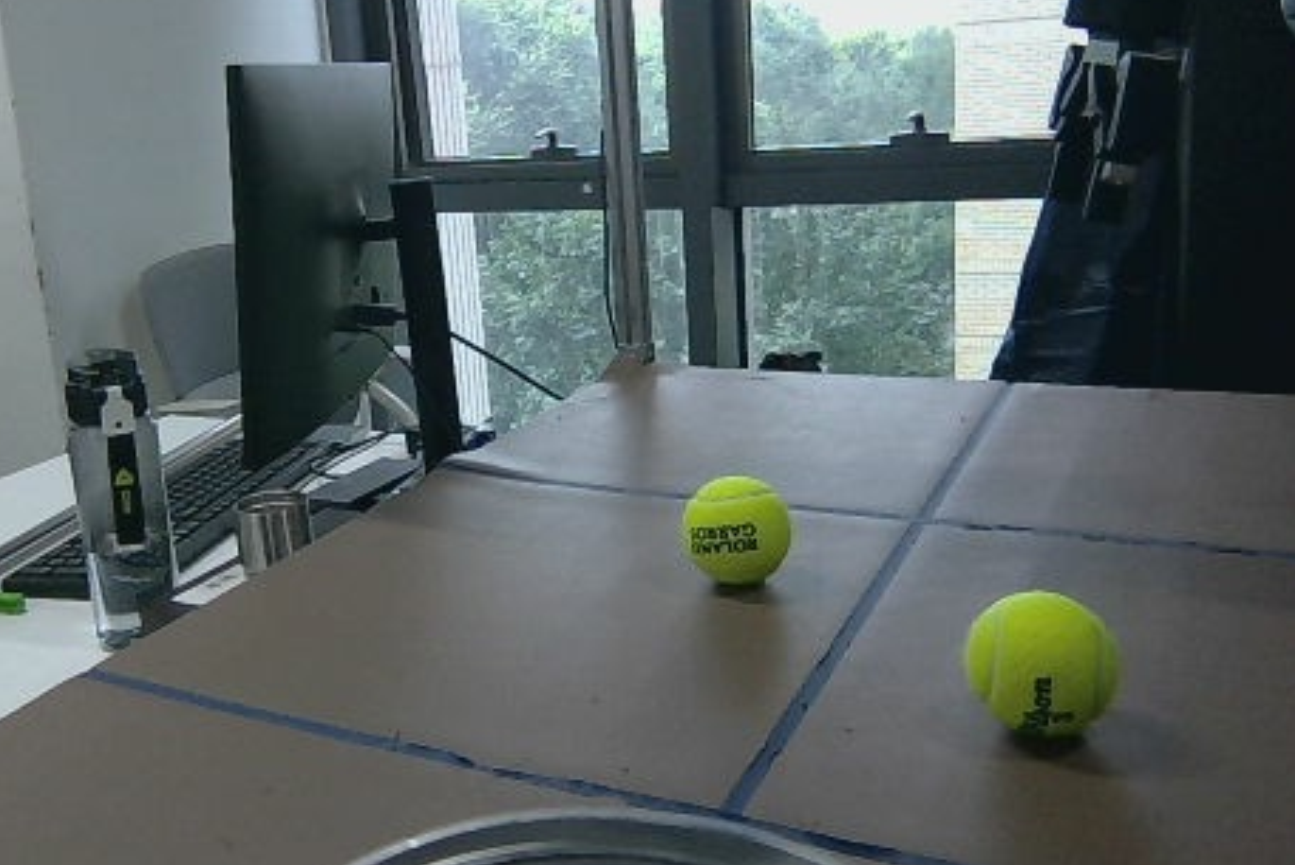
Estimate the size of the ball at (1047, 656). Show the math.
Real size ~ 6.4 cm
Edges: (992, 712), (1090, 614)
Size in pixels = sqrt((1090 - 992)**2 + (712 - 614)**2) = 139 px
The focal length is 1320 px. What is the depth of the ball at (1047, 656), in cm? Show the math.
Distance from the camera = focal length * real size / size in pixels = 1320 * 6.4 / 139 = 60.8 cm
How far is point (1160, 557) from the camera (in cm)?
82.5
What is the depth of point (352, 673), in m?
0.747
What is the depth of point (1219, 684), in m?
0.664
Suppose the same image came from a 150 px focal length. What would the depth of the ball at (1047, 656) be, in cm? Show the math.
Distance from the camera = focal length * real size / size in pixels = 150 * 6.4 / 139 = 6.9 cm
